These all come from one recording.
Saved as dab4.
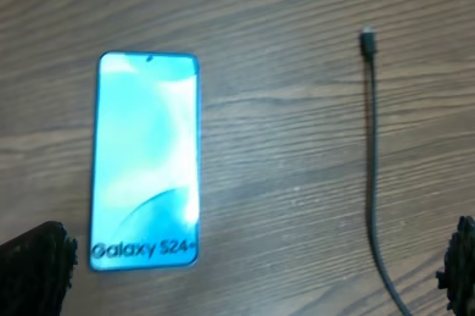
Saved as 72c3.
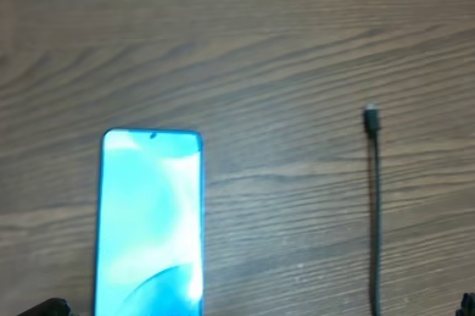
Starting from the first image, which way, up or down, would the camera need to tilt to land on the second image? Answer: up
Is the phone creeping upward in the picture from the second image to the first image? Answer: yes
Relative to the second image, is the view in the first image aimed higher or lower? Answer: lower
